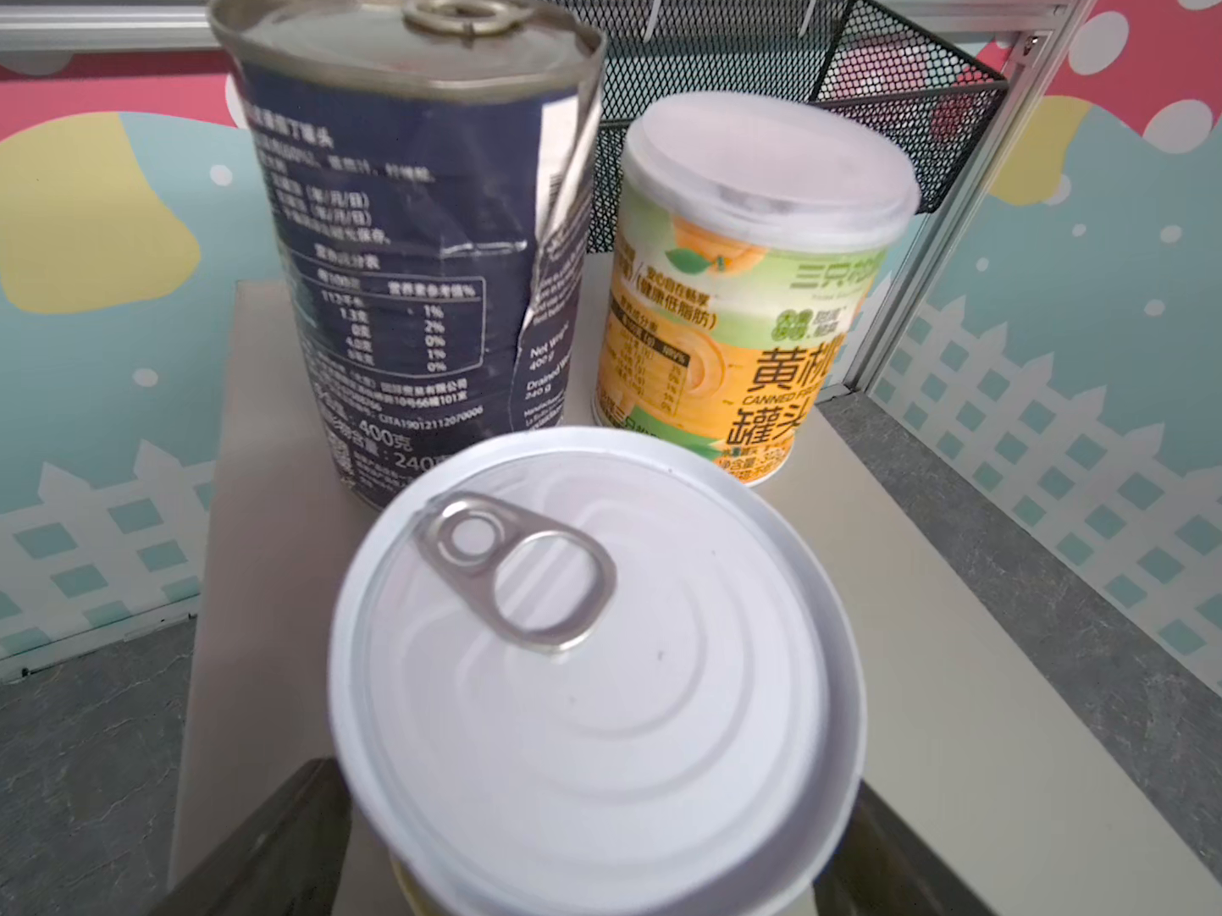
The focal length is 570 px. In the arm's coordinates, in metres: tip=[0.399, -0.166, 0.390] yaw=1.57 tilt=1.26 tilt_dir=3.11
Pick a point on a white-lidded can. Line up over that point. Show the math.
White-lidded can: pixel (599, 719)
Spot straight below the gripper: (569, 799)
Offset right in the picture ≈ 0.002 m
Offset up in the picture ≈ 0.000 m
Picture right, in the arm's axes = (cos(yaw), sin(yaw)) = (cos(1.57), sin(1.57)) = (0.001, 1.000)
Picture up, in the arm's axes = (-sin(yaw), cos(yaw)) = (-1.000, 0.001)
Move = offset right × picture right + offset up × picture up = 0.002 × (0.001, 1.000) + 0.000 × (-1.000, 0.001) = (0.000, 0.002) m
Goal = tip + move = (0.399, -0.166) + (0.000, 0.002) = (0.399, -0.164) m
Length of the move = √(0.000² + 0.002²) = 0.002 m
Lined up to begin with (within 0.02 m)? 0.002 < 0.02, so yes
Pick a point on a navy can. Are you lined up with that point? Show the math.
Navy can: pixel (419, 95)
Spot straight below the gripper: (569, 799)
Offset right in the picture ≈ -0.031 m
Offset up in the picture ≈ 0.075 m
Picture right, in the arm's axes = (cos(yaw), sin(yaw)) = (cos(1.57), sin(1.57)) = (0.001, 1.000)
Picture up, in the arm's axes = (-sin(yaw), cos(yaw)) = (-1.000, 0.001)
Move = offset right × picture right + offset up × picture up = -0.031 × (0.001, 1.000) + 0.075 × (-1.000, 0.001) = (-0.075, -0.031) m
Goal = tip + move = (0.399, -0.166) + (-0.075, -0.031) = (0.324, -0.197) m
Length of the move = √((-0.075)² + (-0.031)²) = 0.081 m
Lined up (within 0.02 m)? 0.081 ≥ 0.02, so no
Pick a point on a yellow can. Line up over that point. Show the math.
Yellow can: pixel (769, 197)
Spot straight below the gripper: (569, 799)
Offset right in the picture ≈ 0.041 m
Offset up in the picture ≈ 0.099 m
Picture right, in the arm's axes = (cos(yaw), sin(yaw)) = (cos(1.57), sin(1.57)) = (0.001, 1.000)
Picture up, in the arm's axes = (-sin(yaw), cos(yaw)) = (-1.000, 0.001)
Move = offset right × picture right + offset up × picture up = 0.041 × (0.001, 1.000) + 0.099 × (-1.000, 0.001) = (-0.099, 0.041) m
Goal = tip + move = (0.399, -0.166) + (-0.099, 0.041) = (0.300, -0.125) m
Length of the move = √((-0.099)² + 0.041²) = 0.107 m
Lined up to begin with (within 0.02 m)? 0.107 ≥ 0.02, so no
